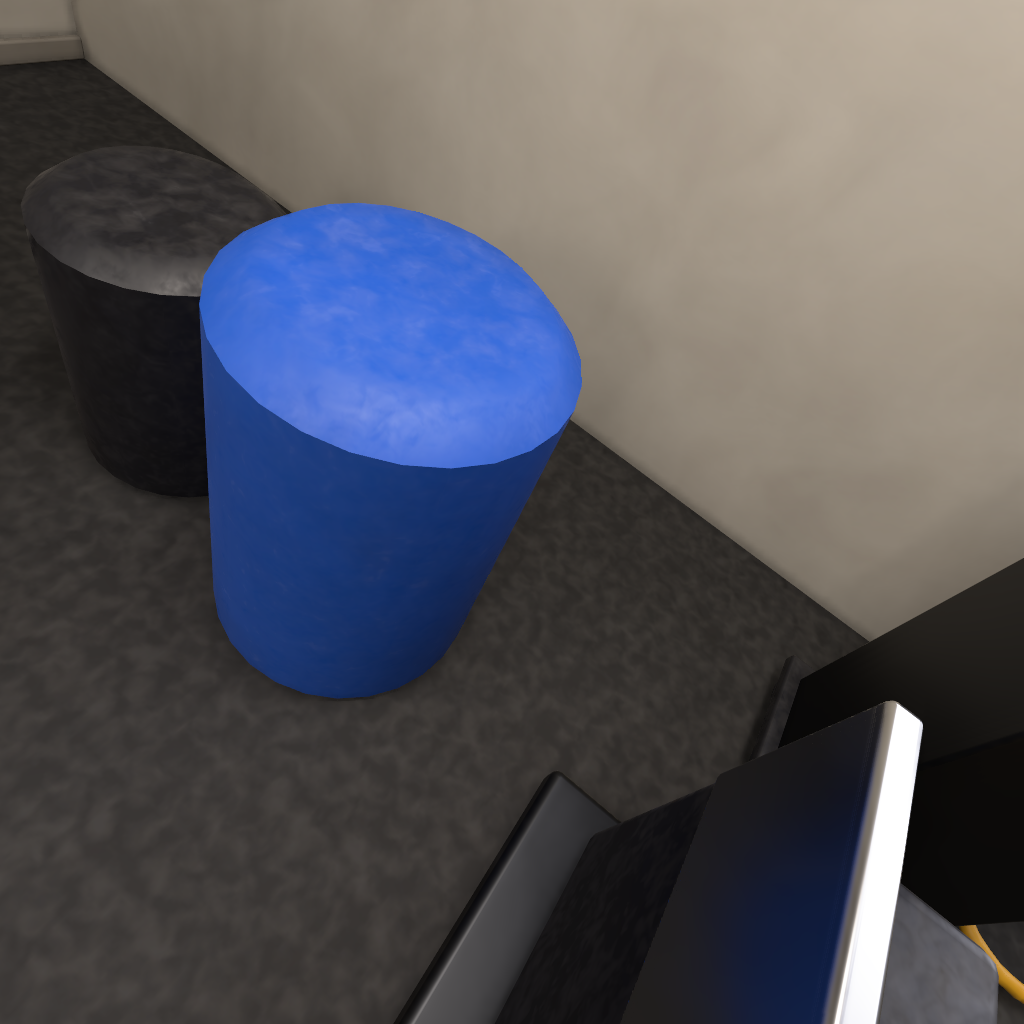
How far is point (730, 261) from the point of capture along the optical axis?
1.58 m

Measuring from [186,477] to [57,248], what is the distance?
0.54 m

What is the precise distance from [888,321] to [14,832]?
2051 mm

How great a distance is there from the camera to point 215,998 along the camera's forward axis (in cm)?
101.7

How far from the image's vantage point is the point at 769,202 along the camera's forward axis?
4.783 ft

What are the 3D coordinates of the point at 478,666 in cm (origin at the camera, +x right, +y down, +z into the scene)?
(-8.2, 37.7, 150.6)

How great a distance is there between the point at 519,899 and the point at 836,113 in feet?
5.63

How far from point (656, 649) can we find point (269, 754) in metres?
1.01

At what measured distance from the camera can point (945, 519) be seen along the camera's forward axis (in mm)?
1643

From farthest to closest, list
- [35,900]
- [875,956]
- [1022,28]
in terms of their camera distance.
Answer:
[1022,28]
[35,900]
[875,956]

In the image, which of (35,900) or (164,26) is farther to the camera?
(164,26)

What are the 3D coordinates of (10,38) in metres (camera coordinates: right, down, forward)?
(-1.843, -1.740, 2.266)

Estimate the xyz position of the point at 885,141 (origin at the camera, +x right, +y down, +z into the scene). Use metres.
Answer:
(0.777, -0.770, 1.282)

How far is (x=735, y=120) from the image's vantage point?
1.40 metres

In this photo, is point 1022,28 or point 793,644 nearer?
point 1022,28

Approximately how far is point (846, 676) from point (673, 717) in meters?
0.42

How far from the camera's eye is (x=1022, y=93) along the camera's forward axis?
44.85 inches

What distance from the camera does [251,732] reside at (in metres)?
1.26

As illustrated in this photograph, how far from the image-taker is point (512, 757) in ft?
4.61

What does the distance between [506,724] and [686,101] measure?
1513 mm

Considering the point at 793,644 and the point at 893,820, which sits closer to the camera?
the point at 893,820

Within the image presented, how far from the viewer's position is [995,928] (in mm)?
1541

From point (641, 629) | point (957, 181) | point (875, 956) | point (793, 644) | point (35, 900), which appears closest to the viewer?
point (875, 956)
